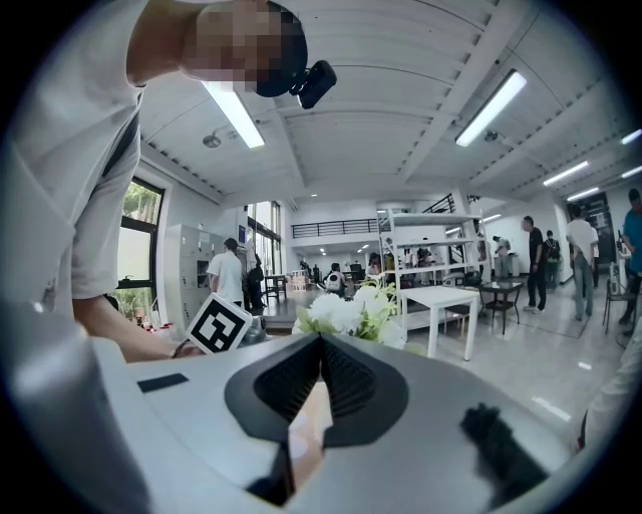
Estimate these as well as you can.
Point (286, 202) is less than 320 centimetres from camera, true? Return a boolean. -> False
How far off is point (218, 151) from whoever took this picture? Report lengths in centimetres. Tell me briefly. -> 170 centimetres or so.
Is point (310, 137) or is point (195, 178) the farther one from the camera? Answer in a sentence. -> Point (195, 178) is deeper.
